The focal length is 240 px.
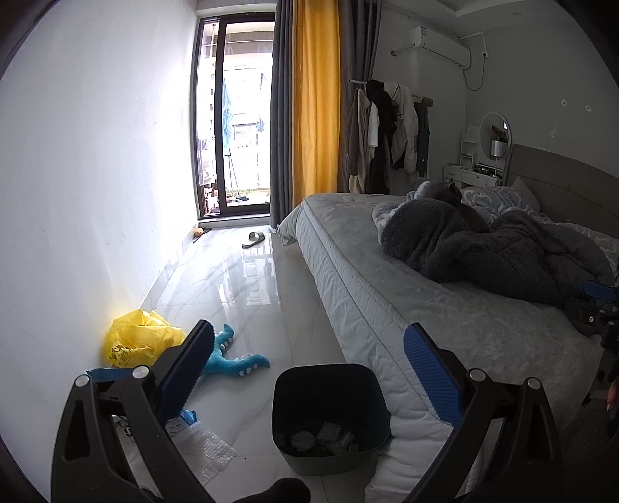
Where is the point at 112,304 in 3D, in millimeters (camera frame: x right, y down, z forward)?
(-778, 191, 695)

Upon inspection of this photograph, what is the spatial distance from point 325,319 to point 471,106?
2907 millimetres

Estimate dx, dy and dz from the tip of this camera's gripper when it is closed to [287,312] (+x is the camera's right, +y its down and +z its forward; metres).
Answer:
(-0.096, 0.228, 0.969)

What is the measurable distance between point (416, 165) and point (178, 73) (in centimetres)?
227.7

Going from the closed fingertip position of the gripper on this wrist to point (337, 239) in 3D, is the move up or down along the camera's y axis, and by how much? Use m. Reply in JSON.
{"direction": "up", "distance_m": 0.093}

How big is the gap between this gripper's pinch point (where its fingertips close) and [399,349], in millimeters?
334

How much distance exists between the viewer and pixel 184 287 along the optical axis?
126.6 centimetres

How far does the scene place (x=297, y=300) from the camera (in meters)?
1.189

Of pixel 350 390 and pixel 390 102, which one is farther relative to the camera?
pixel 390 102

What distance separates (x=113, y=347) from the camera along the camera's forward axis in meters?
0.582

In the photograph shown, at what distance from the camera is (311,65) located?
1.525 meters

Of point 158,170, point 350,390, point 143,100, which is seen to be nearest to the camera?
point 350,390

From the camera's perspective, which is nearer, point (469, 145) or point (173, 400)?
point (173, 400)

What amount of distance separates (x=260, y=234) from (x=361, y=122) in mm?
1232

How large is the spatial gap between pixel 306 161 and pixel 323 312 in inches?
52.92

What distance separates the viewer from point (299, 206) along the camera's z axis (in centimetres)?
140.3

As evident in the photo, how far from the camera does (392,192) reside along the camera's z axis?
2.344m

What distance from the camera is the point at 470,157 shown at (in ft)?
6.878

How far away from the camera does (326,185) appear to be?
206.7 centimetres

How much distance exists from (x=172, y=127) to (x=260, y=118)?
36.30 inches

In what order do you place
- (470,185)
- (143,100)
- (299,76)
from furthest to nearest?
(470,185) > (299,76) > (143,100)

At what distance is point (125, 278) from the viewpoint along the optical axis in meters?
0.828

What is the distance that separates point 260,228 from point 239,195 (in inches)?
19.86

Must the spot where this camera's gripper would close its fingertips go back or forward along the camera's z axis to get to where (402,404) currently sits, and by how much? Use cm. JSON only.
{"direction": "forward", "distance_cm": 20.0}

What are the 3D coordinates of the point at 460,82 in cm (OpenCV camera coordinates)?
(185.6, -211.3, 184.4)

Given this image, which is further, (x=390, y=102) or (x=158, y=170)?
(x=390, y=102)

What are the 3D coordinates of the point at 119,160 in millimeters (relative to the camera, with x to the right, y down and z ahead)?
(-852, -433, 759)
